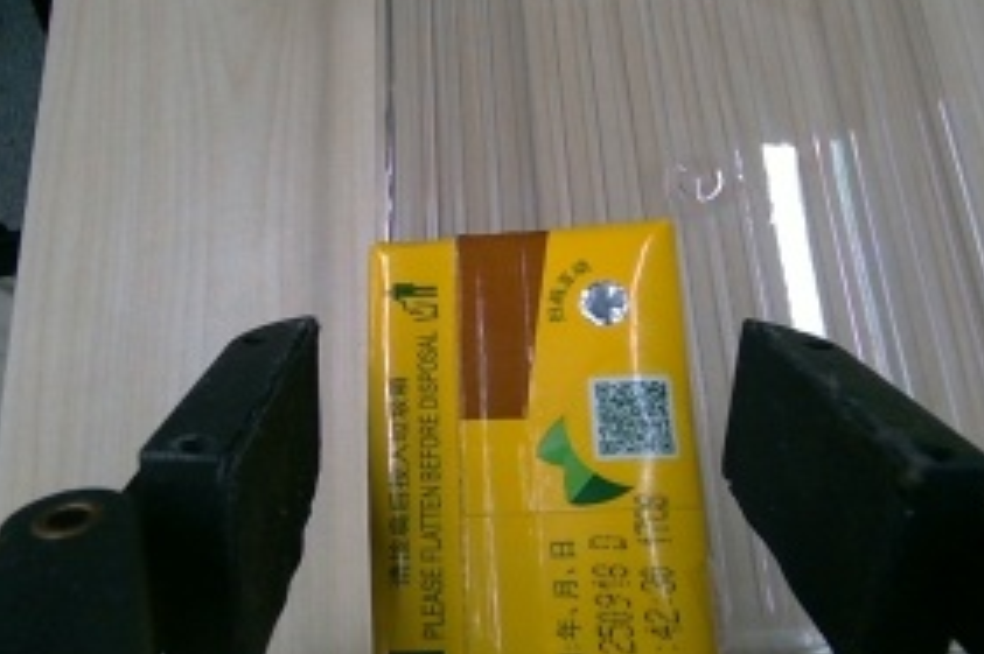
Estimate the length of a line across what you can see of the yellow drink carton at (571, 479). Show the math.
True size ≈ 3.8 cm
Opposite edges: (368, 483), (697, 477)
Size in the image = √((697 − 368)² + (483 − 477)²) = 329 px
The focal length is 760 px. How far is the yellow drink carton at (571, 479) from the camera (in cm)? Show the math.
Depth = focal length × true size / size in the image = 760 × 3.8 / 329 = 8.8 cm
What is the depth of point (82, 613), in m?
0.055
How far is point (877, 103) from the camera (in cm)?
22.8
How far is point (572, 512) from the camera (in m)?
0.087
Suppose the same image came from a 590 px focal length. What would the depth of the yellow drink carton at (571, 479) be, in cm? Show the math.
Depth = focal length × true size / size in the image = 590 × 3.8 / 329 = 6.8 cm
